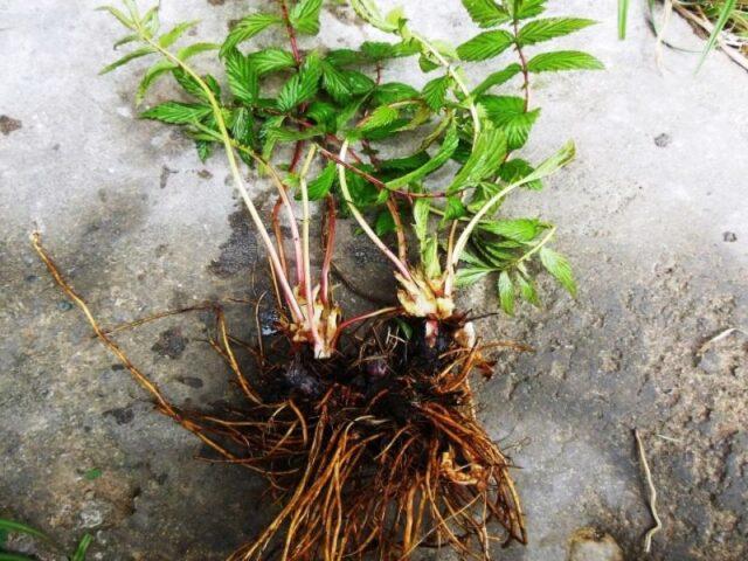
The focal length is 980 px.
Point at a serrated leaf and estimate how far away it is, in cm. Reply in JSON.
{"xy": [563, 62], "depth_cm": 60.0}
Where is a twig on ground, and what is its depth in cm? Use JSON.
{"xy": [651, 494], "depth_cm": 60.8}
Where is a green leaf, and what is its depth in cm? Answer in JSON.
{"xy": [551, 28], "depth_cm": 59.0}
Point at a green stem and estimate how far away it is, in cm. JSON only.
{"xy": [234, 172], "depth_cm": 59.7}
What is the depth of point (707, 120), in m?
0.706
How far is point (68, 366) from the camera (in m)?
0.621
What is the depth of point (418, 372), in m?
0.600
